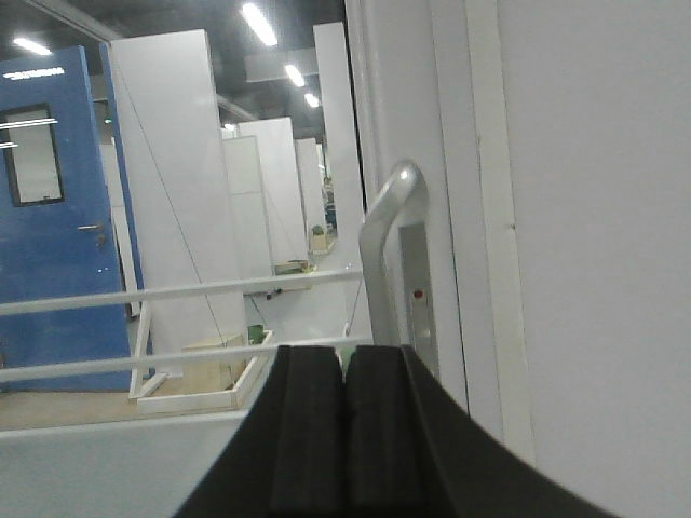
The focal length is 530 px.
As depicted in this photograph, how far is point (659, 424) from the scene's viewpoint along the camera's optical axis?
0.54 m

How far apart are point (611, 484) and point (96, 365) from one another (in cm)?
53.9

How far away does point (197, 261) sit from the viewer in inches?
21.57

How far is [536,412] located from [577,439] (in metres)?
0.05

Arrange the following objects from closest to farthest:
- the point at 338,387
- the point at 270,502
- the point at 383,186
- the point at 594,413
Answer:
the point at 270,502 < the point at 338,387 < the point at 383,186 < the point at 594,413

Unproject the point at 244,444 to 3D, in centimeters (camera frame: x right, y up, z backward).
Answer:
(-1.6, -3.2, -8.5)

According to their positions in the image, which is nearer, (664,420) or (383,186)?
(383,186)

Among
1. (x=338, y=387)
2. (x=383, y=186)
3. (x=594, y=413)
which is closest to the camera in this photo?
(x=338, y=387)

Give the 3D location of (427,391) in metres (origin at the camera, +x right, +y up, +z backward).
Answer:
(0.015, -0.028, -0.099)

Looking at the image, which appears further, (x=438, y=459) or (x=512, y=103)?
(x=512, y=103)

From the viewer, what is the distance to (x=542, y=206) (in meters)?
0.50

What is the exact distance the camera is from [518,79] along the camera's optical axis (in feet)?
1.60

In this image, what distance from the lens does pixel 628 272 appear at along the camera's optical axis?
0.49m

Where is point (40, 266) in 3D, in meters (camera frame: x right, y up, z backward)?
(-0.309, -0.027, -0.545)

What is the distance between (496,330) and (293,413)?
18.07 inches

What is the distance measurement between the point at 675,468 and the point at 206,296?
1.671 ft

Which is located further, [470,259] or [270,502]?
[470,259]

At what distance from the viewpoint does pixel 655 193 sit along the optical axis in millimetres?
484

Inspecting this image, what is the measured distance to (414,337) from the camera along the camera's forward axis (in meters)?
0.51

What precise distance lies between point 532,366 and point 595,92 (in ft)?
0.86

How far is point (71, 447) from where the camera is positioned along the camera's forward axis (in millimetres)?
577

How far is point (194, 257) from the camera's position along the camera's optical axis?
544mm

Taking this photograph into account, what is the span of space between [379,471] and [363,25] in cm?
48.0
